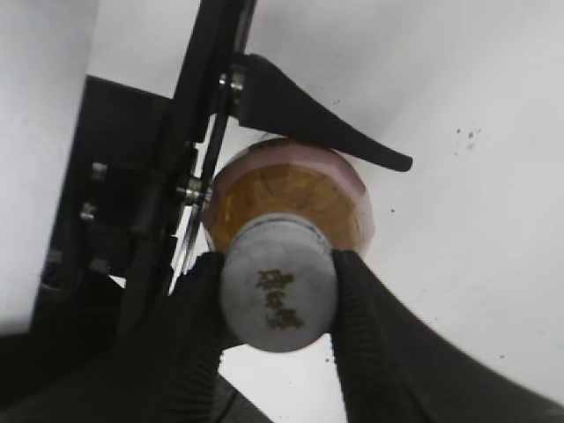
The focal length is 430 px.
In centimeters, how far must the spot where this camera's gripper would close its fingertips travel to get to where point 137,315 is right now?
5.0

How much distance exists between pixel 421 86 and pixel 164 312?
272mm

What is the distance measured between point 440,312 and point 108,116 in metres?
0.29

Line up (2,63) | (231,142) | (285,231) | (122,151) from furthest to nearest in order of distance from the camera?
(231,142) → (122,151) → (285,231) → (2,63)

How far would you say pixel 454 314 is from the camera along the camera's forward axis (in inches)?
13.30

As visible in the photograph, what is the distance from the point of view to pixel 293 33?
0.991ft

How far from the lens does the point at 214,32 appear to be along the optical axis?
5.58 inches

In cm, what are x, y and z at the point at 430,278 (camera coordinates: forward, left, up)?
(33.3, -11.2, -6.4)

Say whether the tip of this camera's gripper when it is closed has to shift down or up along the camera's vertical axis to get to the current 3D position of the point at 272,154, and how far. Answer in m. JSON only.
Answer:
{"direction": "up", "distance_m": 0.039}

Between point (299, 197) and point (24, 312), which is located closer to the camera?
point (24, 312)

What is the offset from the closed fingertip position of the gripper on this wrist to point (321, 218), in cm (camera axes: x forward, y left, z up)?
(1.2, -1.3, 1.8)

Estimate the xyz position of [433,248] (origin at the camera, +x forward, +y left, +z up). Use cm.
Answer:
(32.9, -11.3, -4.0)

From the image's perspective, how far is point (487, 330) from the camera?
0.34 m

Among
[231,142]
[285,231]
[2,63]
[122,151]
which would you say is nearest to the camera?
[2,63]

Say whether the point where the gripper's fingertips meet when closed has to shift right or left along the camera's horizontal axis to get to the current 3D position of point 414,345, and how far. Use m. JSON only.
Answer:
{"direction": "right", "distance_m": 0.024}

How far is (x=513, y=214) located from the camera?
32.5 cm

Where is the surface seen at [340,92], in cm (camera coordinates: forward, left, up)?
(30.9, -4.0, 7.4)

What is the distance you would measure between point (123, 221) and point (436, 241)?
0.867ft

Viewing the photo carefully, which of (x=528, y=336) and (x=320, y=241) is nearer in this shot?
(x=320, y=241)

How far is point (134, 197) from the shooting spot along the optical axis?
0.389ft

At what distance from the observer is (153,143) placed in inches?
5.12

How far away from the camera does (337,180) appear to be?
141 millimetres

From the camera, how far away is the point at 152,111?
13.4cm

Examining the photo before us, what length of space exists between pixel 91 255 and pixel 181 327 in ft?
0.20

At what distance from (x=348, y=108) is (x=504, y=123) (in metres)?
0.11

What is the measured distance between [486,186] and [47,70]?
0.31m

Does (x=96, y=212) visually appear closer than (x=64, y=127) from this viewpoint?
No
